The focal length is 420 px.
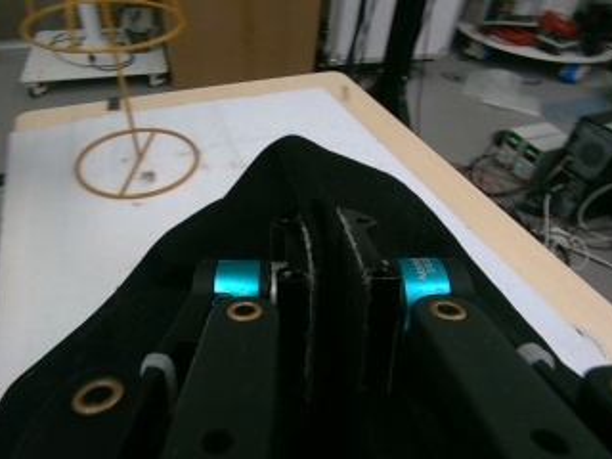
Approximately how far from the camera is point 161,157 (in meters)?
0.554

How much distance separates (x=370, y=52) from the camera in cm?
219.8

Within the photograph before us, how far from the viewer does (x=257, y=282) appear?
0.085 metres

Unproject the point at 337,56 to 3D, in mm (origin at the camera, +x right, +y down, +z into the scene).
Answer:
(159, -897, 2165)

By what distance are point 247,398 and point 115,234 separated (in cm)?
44.2

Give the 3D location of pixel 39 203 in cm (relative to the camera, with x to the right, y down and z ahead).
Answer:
(-31.4, -3.0, 46.6)

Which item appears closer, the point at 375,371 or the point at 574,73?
the point at 375,371

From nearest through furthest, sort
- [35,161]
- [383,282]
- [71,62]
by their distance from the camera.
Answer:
[383,282], [35,161], [71,62]

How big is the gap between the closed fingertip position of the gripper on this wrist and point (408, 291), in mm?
37

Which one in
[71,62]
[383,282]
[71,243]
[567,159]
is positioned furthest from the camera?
[71,62]

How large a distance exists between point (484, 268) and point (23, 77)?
2221 mm

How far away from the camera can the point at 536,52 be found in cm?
255.5

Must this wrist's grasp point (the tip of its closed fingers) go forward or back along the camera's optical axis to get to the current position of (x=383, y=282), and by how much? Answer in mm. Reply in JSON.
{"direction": "back", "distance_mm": 33}

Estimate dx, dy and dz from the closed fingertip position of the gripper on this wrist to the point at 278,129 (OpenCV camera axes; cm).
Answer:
(-4.5, -16.1, 52.5)

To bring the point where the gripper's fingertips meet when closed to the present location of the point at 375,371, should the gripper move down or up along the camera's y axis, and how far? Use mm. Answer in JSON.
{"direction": "down", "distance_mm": 22}

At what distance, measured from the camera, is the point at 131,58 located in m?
2.096

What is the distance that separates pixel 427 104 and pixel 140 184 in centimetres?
203.9

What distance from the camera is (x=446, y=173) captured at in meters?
0.606

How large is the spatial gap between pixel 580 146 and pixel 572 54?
4.875 ft

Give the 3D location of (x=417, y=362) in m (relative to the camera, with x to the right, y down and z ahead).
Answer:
(0.018, 0.022, 0.071)

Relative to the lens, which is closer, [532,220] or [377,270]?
[377,270]

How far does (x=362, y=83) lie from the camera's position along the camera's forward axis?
7.365ft

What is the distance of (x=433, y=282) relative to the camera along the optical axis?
0.272ft

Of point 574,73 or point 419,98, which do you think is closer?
point 419,98

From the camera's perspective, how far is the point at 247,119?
65.3 cm

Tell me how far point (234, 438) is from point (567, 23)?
3.241 metres

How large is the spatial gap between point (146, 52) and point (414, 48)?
1.438 metres
